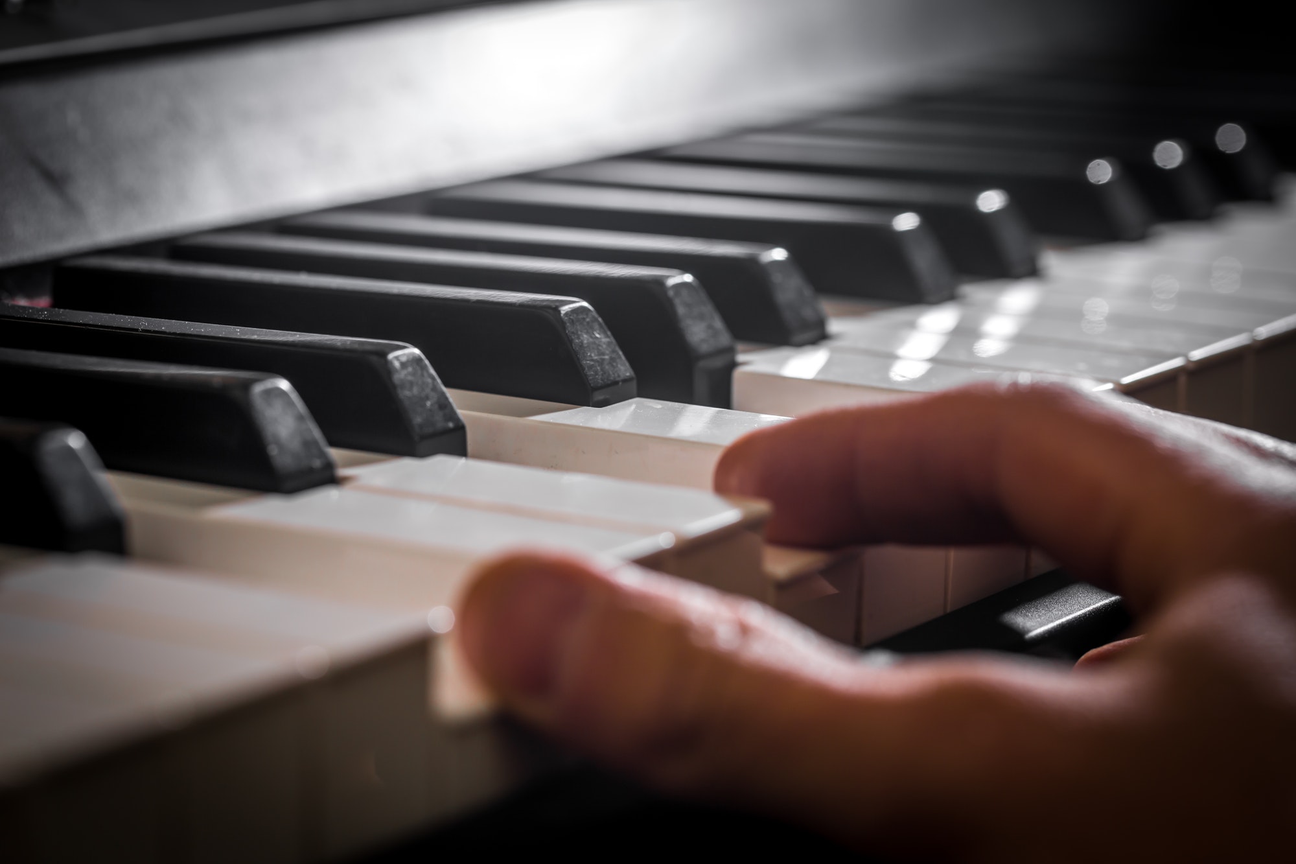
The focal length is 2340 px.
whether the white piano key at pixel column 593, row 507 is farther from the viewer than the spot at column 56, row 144 no
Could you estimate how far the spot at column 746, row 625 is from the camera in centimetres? About 22.3 cm.
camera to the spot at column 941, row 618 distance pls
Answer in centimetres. About 29.9 cm.
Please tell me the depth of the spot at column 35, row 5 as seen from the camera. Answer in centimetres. The depth is 37.7 cm.
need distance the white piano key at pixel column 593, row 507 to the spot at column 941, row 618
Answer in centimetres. Around 5.8 cm.
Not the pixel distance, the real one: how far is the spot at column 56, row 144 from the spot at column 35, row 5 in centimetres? Around 3.0 cm, point to point.
